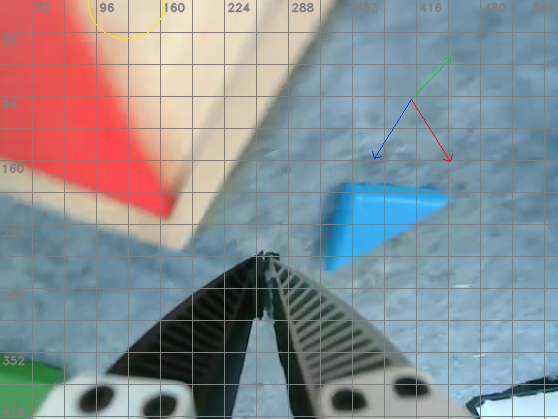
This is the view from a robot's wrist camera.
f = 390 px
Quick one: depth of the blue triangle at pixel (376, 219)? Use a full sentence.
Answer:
The distance from the camera to the blue triangle at pixel (376, 219) is 5.3 inches.
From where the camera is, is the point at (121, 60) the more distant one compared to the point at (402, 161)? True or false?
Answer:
false
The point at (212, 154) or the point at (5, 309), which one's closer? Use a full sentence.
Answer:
Between the point at (5, 309) and the point at (212, 154), the one more in the foreground is the point at (212, 154).
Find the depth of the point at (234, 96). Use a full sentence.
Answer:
The point at (234, 96) has a depth from the camera of 4.1 inches.
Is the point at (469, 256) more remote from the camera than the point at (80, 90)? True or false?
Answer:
true
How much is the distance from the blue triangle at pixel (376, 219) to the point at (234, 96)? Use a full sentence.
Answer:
The blue triangle at pixel (376, 219) and the point at (234, 96) sit about 2.5 inches from each other.
